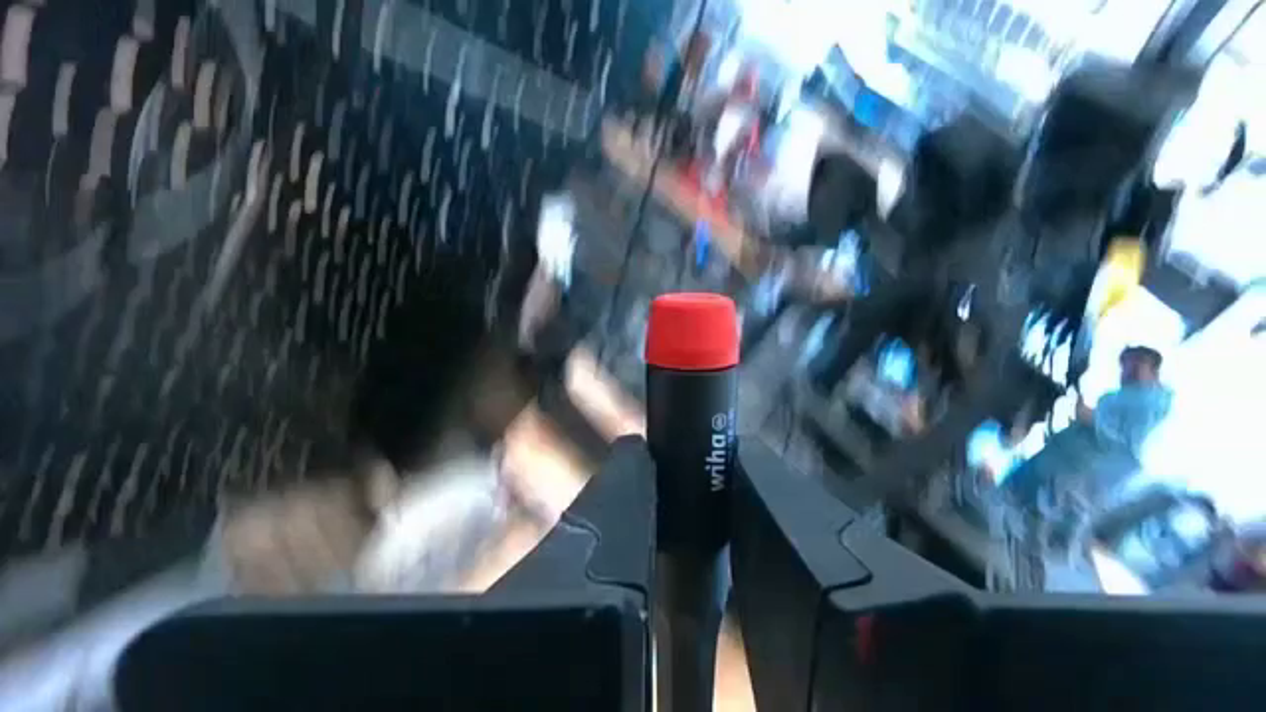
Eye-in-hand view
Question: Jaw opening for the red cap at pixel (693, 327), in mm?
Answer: Roughly 13mm.

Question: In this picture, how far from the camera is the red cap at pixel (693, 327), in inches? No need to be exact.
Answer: Roughly 4in.

